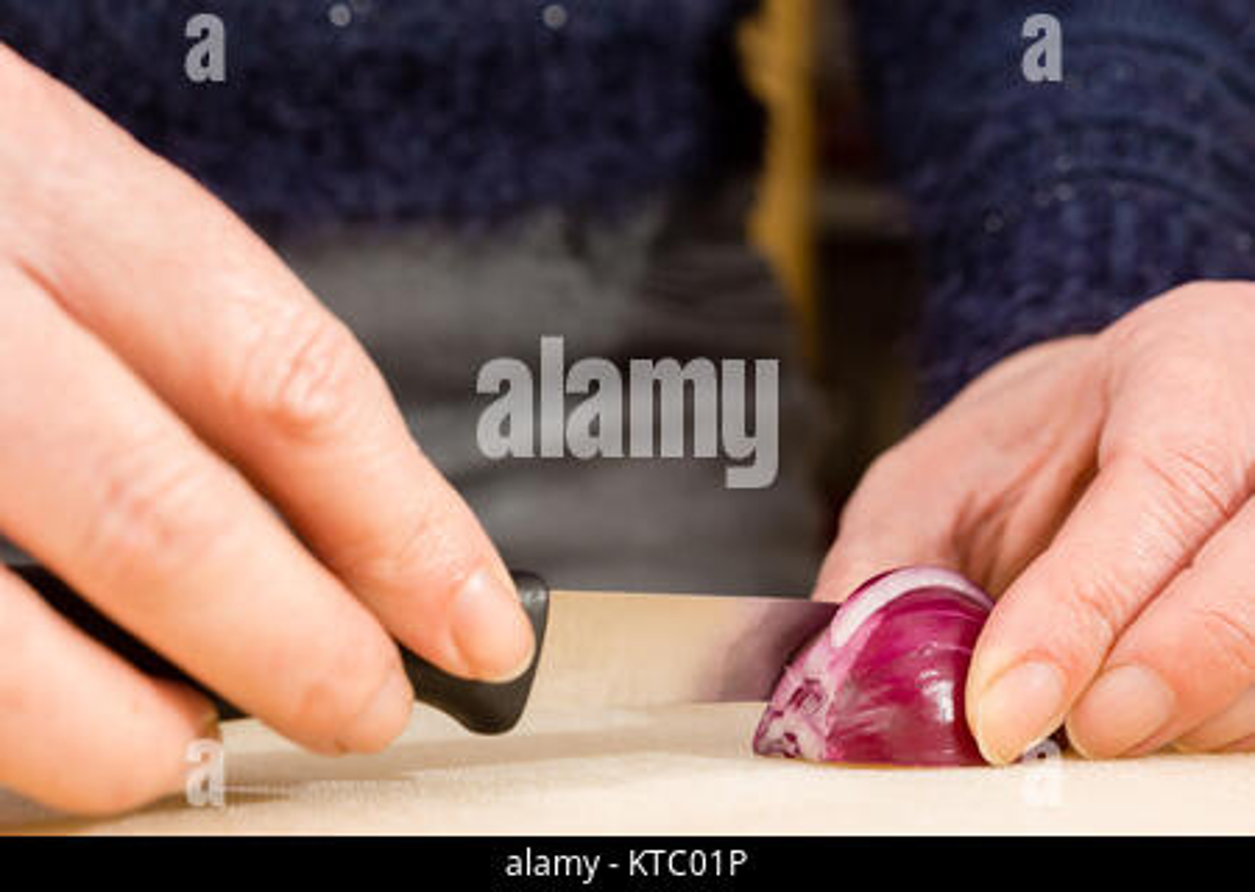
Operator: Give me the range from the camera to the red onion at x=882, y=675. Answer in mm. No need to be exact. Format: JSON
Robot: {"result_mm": 384}
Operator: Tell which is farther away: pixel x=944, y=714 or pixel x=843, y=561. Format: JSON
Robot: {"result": "pixel x=843, y=561"}
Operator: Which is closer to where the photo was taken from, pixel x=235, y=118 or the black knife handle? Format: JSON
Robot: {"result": "black knife handle"}
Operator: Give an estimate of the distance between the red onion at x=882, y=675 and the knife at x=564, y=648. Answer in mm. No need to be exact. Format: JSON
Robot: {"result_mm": 54}
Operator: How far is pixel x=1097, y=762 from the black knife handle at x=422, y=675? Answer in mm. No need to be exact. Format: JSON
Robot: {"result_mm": 116}
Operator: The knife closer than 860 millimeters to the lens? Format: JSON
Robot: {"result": true}
